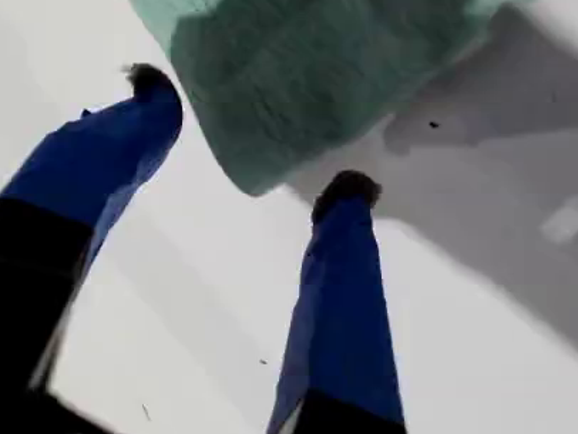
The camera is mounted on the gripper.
What's the depth to the spot at (521,306)?
Answer:
approx. 5.4 inches
What is the distance between the camera and the spot at (54,63)?
Answer:
approx. 7.1 inches
I need the actual distance from the spot at (447,290) to the spot at (27,26), not the on-screen one.
Answer:
approx. 4.8 inches
Please determine how far apart the spot at (426,411) and the spot at (434,330) are.
Answer:
approx. 1.1 inches
How far is the spot at (450,224) from me, looking through this camera?
Answer:
approx. 5.3 inches
Which is closest to the camera between the spot at (447,290) and the spot at (426,411)?
Answer:
the spot at (447,290)
What is the distance between the camera and the spot at (434,330)?
Answer:
approx. 6.0 inches
